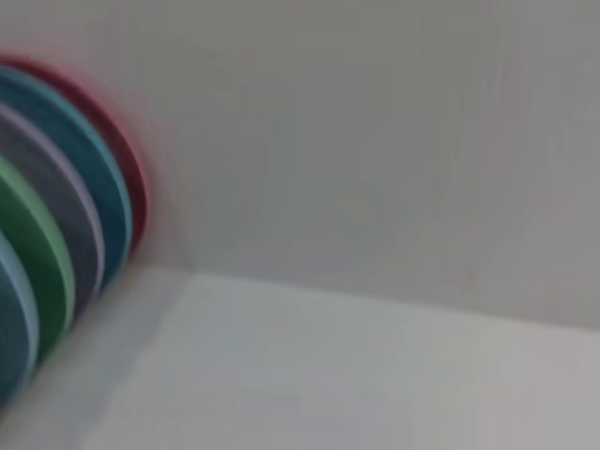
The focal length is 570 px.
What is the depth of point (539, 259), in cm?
39.0
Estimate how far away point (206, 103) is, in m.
0.384
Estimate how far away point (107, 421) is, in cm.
36.1
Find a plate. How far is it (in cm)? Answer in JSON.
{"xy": [25, 147], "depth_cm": 34.3}
